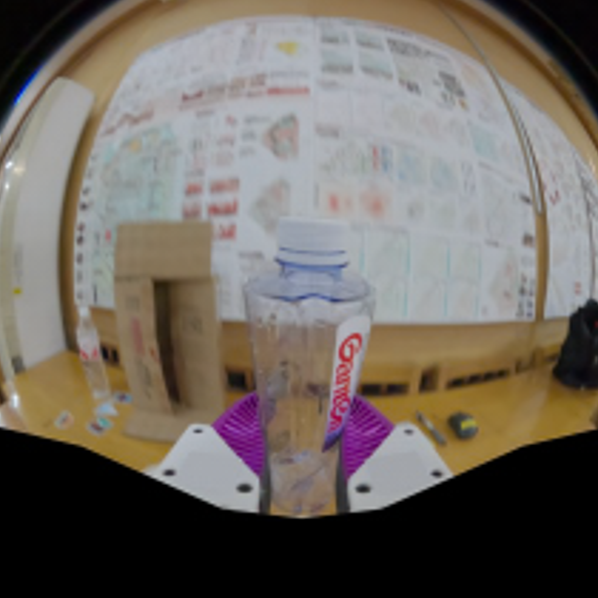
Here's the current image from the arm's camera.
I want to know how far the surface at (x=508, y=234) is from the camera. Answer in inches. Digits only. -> 21.6
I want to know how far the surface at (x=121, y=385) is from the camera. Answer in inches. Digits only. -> 20.5
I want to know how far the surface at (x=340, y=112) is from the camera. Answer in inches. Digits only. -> 20.7
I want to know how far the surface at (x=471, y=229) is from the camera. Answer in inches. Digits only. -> 21.8
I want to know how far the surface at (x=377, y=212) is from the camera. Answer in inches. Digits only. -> 22.2
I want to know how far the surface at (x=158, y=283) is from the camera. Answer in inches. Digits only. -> 16.8
